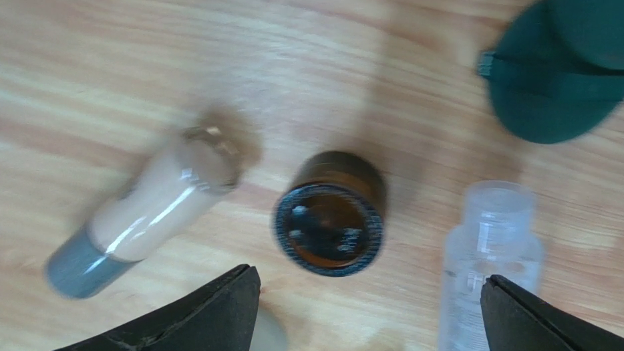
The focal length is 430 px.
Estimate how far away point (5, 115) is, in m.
0.199
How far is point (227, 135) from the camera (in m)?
0.192
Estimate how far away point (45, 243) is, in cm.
24.0
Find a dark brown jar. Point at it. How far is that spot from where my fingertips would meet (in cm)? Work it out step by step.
Where the fingertips would meet: pixel (369, 281), depth ≈ 14.9 cm
Dark brown jar: pixel (331, 208), depth ≈ 16.7 cm
Ahead = object depth − fingertip depth = 16.7 − 14.9 = 1.8 cm
Right of the fingertips ≈ -1.5 cm
Down from the fingertips ≈ -2.6 cm
Distance = √(ahead² + right² + down²) = √(1.8² + (-1.5)² + (-2.6)²) = 3.5 cm
